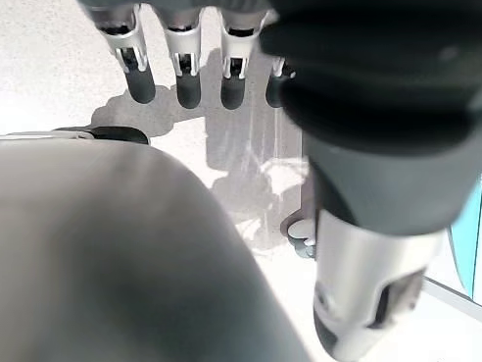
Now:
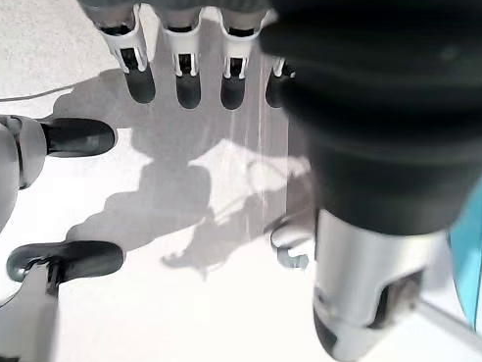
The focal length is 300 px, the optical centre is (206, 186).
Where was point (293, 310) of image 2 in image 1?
[308, 298]
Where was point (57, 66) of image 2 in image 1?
[98, 80]
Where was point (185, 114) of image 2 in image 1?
[209, 120]
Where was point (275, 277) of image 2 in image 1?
[292, 267]
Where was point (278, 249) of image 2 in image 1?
[295, 240]
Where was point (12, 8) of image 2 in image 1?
[60, 31]
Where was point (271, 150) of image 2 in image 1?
[286, 150]
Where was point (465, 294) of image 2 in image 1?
[463, 270]
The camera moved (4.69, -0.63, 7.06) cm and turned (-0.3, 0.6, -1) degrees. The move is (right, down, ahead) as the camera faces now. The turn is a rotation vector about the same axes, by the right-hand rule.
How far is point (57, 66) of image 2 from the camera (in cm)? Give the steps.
Match in image 1: (98, 80)
Lens distortion: small
Without the rotation = (98, 80) rotated by (0.3, -0.6, 1) degrees = (96, 76)
Shift in x = 96 − 57 = 39 px
Pixels from centre = 96 − 206 = -110 px
Depth = (focal length × move right − pixels from centre × move ahead) / shift = (300 × 4.69 − (-110) × 7.06) / 39 = (1407 − (-776.6)) / 39 = 2183.6 / 39 = 56.0 cm
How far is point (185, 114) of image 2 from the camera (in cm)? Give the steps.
Match in image 1: (209, 120)
Lens distortion: small
Without the rotation = (209, 120) rotated by (0.3, -0.6, 1) degrees = (207, 118)
Shift in x = 207 − 185 = 22 px
Pixels from centre = 207 − 206 = 1 px
Depth = (focal length × move right − pixels from centre × move ahead) / shift = (300 × 4.69 − 1 × 7.06) / 22 = (1407 − 7.06) / 22 = 1399.94 / 22 = 63.6 cm
